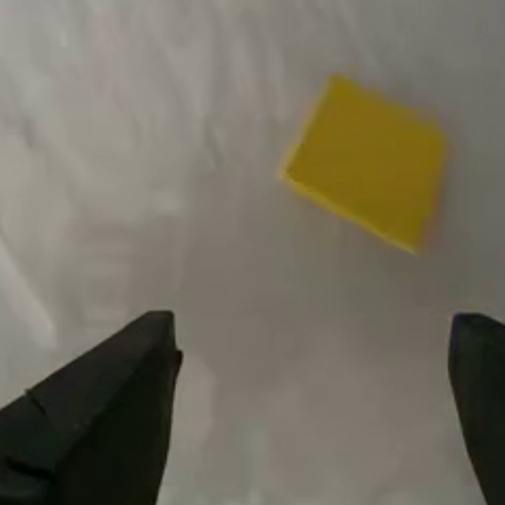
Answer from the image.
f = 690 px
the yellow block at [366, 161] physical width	3.4 centimetres
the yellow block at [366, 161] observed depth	15.1 centimetres
